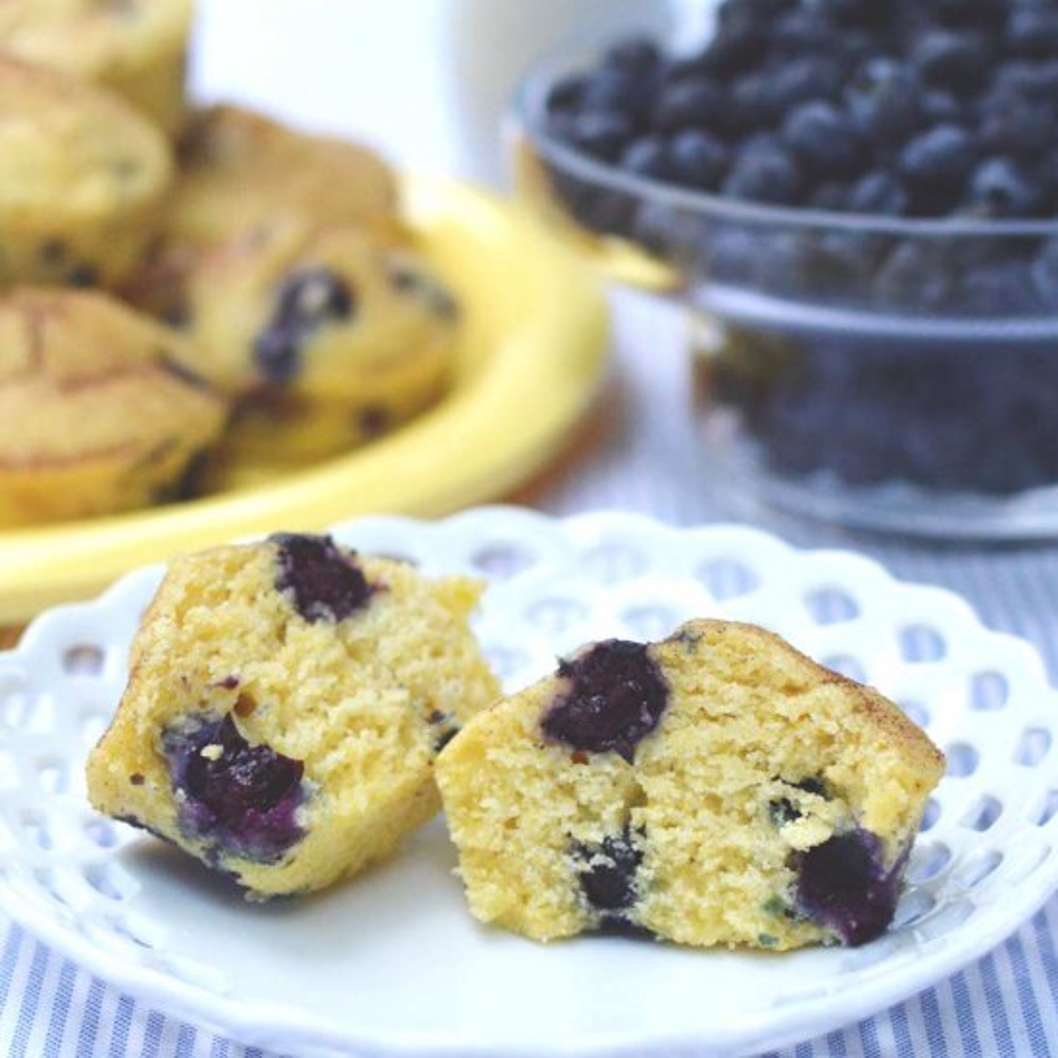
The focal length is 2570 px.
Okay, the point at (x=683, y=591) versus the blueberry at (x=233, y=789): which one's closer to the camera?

the blueberry at (x=233, y=789)

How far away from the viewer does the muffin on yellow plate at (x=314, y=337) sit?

~41.6 centimeters

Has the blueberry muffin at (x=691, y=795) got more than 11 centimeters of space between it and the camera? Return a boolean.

true

